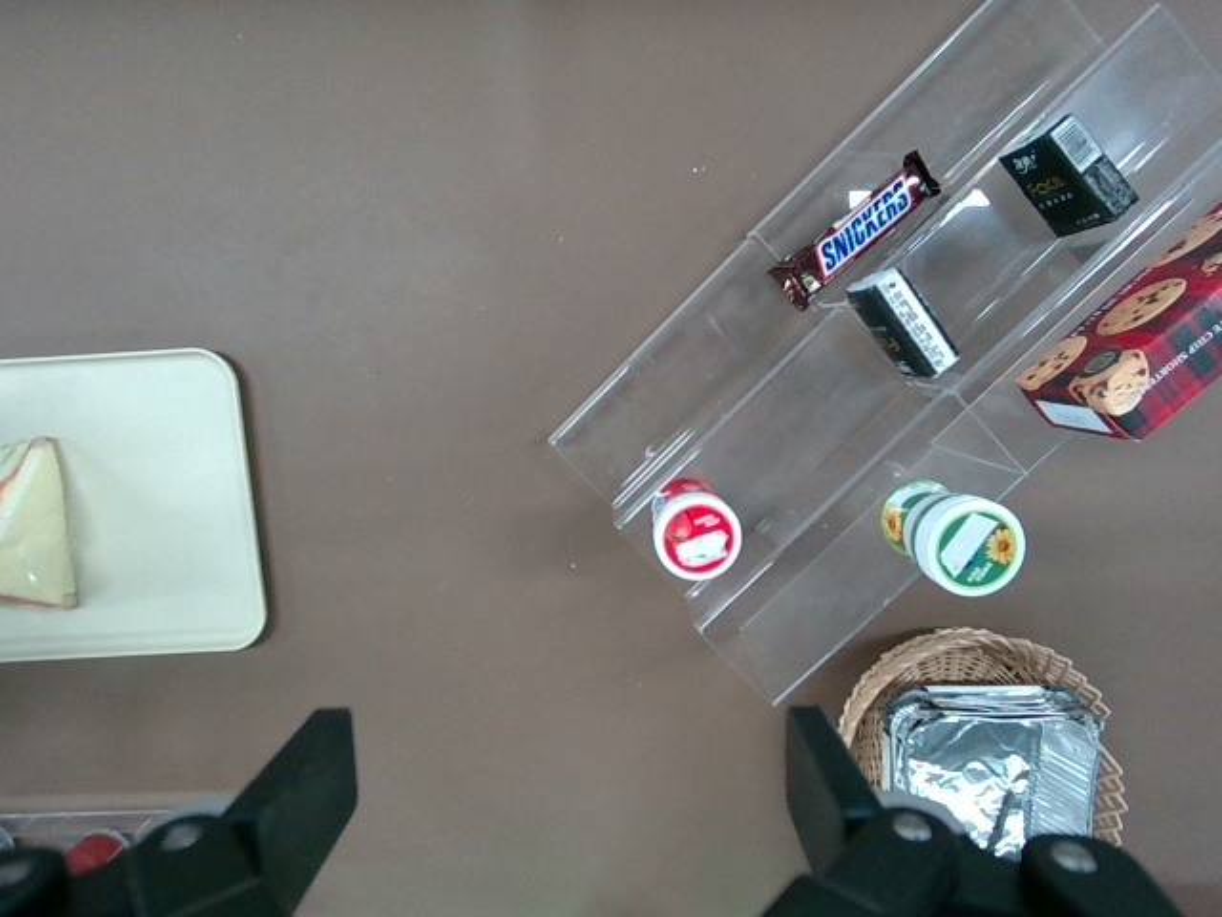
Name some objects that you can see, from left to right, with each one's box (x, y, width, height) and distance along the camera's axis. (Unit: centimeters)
1. clear plastic tray: [552, 2, 670, 701], 61.9 cm
2. white cup with red lid: [651, 478, 92, 103], 43.1 cm
3. chocolate bar: [769, 151, 172, 158], 50.3 cm
4. wicker basket: [838, 629, 289, 217], 63.4 cm
5. chocolate bar: [846, 269, 113, 109], 42.9 cm
6. white and green container: [882, 480, 143, 116], 39.0 cm

